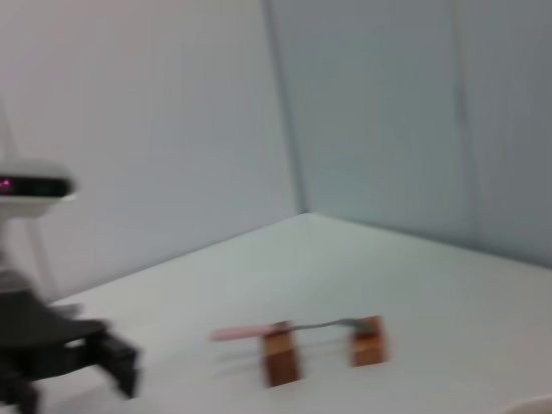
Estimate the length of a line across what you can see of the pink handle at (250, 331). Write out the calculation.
True span ~ 6.3 cm
Opposite edges: (210, 336), (278, 329)
Span in the image = sqrt((278 - 210)**2 + (336 - 329)**2) = 68 px
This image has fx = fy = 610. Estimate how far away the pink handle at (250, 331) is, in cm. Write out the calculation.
Depth = focal length * true span / span in the image = 610 * 6.3 / 68 = 56.5 cm
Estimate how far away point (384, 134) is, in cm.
82.4
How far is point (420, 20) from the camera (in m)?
0.713
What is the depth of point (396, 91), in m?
0.782
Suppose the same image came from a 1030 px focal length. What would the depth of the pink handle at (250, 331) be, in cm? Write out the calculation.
Depth = focal length * true span / span in the image = 1030 * 6.3 / 68 = 95.4 cm
